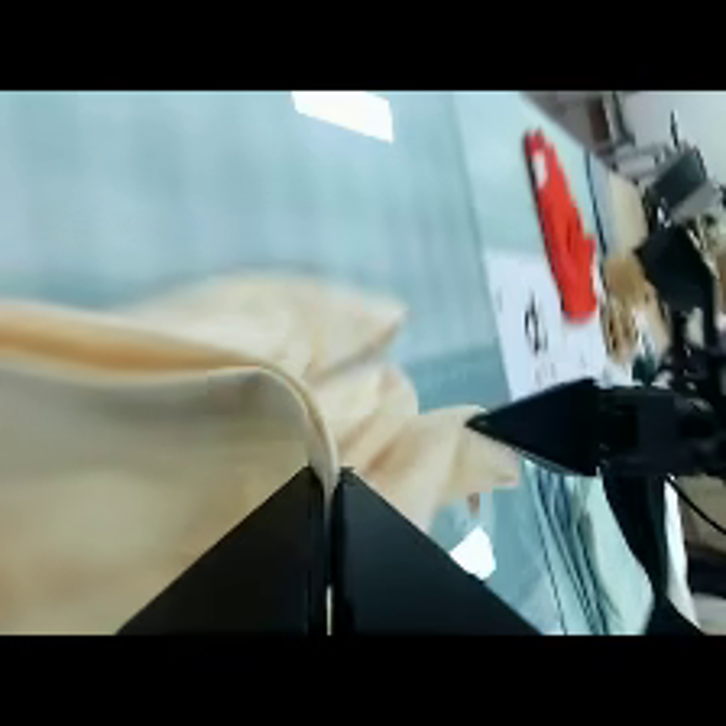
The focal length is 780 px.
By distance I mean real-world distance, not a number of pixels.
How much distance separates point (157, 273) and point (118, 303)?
36mm

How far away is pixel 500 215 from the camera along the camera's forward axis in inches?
39.66

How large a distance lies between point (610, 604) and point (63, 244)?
95.6 cm

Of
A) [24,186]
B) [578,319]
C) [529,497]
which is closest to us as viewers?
[24,186]

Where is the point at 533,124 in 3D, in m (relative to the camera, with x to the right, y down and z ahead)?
(0.314, -0.405, 1.255)

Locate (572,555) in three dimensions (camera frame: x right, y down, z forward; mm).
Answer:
(294, 227, 978)

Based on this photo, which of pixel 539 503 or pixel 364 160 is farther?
pixel 539 503

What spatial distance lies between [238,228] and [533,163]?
82.1 cm

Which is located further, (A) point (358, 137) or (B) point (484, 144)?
(B) point (484, 144)

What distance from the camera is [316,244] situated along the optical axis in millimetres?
576

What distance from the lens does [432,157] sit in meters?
0.824

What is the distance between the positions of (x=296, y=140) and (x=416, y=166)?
0.232m

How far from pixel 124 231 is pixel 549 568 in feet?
2.215

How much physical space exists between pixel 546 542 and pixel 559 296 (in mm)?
439

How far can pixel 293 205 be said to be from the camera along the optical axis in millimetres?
555

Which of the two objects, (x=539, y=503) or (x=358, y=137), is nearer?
(x=358, y=137)

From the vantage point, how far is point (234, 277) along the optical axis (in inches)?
18.97

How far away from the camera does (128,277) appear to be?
405mm

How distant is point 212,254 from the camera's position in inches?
18.42

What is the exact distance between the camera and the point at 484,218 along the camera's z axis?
0.949 m

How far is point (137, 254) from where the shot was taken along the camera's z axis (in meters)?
0.413

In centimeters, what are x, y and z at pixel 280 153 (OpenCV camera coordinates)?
(-4.1, -15.7, 55.1)

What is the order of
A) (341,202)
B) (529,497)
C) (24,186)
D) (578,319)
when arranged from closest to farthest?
1. (24,186)
2. (341,202)
3. (529,497)
4. (578,319)
